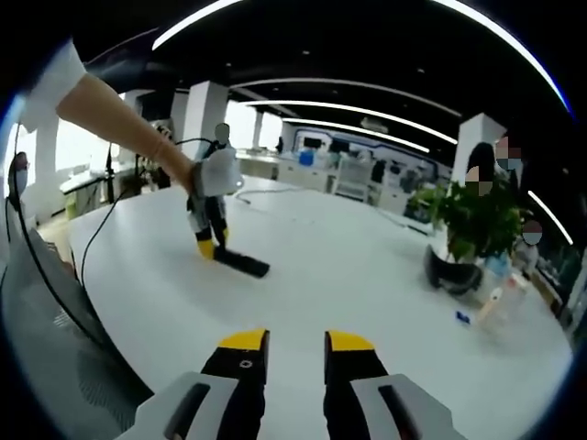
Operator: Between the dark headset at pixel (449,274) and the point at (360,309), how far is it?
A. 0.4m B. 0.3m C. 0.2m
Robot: B. 0.3m
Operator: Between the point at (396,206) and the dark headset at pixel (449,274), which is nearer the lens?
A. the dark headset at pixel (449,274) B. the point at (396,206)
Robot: A. the dark headset at pixel (449,274)
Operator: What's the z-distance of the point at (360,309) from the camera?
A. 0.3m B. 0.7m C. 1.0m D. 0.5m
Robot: A. 0.3m
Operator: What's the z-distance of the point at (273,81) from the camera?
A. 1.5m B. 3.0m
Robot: B. 3.0m
